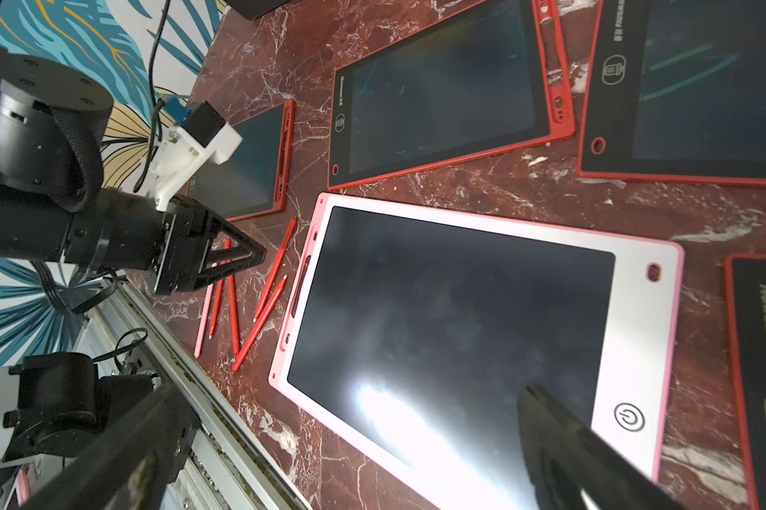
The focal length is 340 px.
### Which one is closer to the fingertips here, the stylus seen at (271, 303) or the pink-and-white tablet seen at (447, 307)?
pink-and-white tablet

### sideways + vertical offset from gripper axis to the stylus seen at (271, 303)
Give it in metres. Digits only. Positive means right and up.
(-0.083, -0.164)

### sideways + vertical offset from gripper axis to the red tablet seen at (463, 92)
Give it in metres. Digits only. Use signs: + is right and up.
(0.101, 0.038)

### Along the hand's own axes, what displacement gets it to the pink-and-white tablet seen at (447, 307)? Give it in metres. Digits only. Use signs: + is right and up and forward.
(0.075, -0.092, 0.138)

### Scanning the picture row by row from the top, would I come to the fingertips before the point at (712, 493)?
yes

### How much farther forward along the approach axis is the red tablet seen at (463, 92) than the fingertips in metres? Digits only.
0.248

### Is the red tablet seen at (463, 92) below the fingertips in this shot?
no

